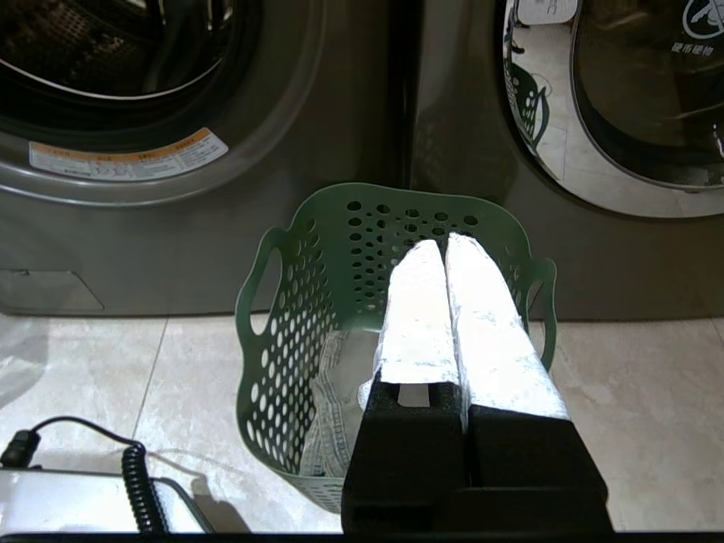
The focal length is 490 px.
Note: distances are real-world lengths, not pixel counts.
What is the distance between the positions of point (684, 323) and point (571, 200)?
1.556 ft

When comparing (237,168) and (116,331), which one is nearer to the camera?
(237,168)

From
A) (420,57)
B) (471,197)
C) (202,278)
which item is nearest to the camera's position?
(420,57)

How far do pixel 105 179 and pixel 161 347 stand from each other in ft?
1.088

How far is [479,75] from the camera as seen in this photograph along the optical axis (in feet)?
1.694

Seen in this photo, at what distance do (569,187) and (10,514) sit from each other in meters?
0.694

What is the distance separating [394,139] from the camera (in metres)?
0.649

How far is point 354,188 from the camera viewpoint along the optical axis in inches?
26.34

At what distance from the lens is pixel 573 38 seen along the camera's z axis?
0.453 meters

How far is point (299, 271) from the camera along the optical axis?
65.7 cm

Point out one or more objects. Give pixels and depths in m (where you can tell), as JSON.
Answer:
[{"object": "coiled cable", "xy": [137, 483]}, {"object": "denim", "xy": [329, 407], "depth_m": 0.615}, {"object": "basket", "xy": [296, 316], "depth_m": 0.657}]

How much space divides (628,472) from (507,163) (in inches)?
21.13

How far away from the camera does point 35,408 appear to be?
32.41 inches

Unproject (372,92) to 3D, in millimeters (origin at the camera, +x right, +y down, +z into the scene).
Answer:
(13, -214, 582)

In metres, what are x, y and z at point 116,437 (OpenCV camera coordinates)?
(-0.379, 0.258, 0.791)

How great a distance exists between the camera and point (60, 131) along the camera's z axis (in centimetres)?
64.3

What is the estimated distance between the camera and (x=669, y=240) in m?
0.703

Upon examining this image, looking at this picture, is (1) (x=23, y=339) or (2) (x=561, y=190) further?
(1) (x=23, y=339)
